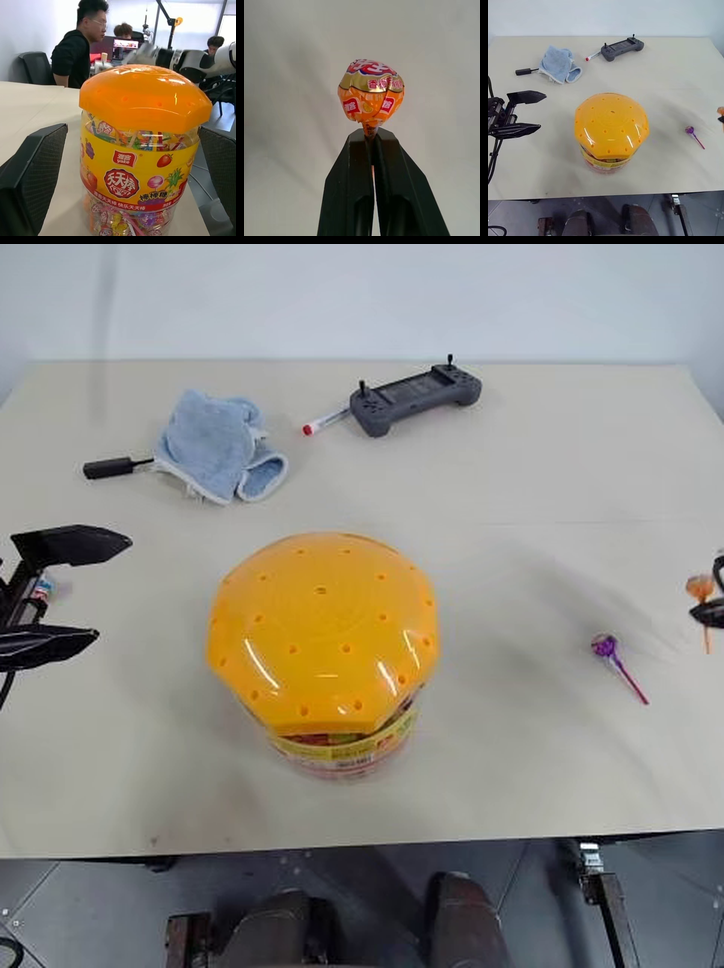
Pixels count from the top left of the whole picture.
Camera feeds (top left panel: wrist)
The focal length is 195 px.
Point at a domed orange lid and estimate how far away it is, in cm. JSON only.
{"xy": [144, 93], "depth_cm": 15.7}
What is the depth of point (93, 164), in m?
0.188
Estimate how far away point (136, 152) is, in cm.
16.1
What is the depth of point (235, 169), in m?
0.071
